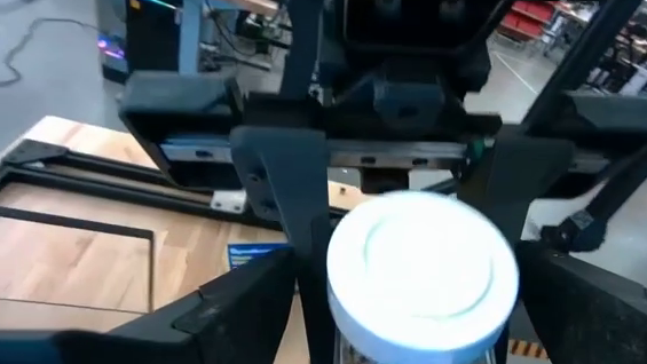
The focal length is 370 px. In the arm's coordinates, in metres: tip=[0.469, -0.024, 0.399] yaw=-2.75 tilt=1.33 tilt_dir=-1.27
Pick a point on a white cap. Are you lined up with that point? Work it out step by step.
White cap: at (423, 269)
Spot straight below the gripper: (402, 256)
Error right in the image ≈ -0.002 m
Error up in the image ≈ -0.019 m
Image right, in the arm's axes = (cos(yaw), sin(yaw)) = (cos(-2.75), sin(-2.75)) = (-0.924, -0.382)
Image up, in the arm's axes = (-sin(yaw), cos(yaw)) = (0.382, -0.924)
Move = error right × image right + error up × image up = -0.002 × (-0.924, -0.382) + (-0.019) × (0.382, -0.924) = (-0.005, 0.018) m
Target = tip + move = (0.469, -0.024) + (-0.005, 0.018) = (0.464, -0.006) m
Distance to move = √((-0.005)² + 0.018²) = 0.019 m
Lined up (within 0.02 m)? 0.019 < 0.02, so yes
